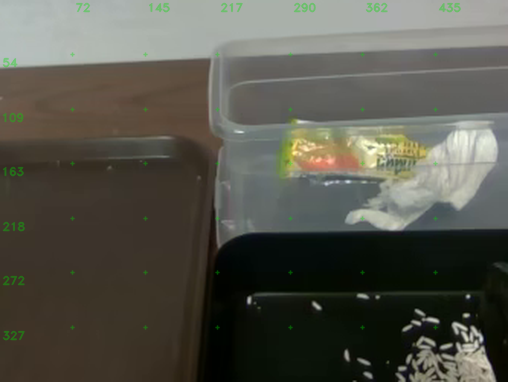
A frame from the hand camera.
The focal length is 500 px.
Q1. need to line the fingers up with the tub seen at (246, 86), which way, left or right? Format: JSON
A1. {"answer": "right"}

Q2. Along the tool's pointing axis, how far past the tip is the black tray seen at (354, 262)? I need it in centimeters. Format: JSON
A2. {"answer_cm": 16.1}

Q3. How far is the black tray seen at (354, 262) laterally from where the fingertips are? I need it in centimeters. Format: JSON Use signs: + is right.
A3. {"right_cm": 7.5}

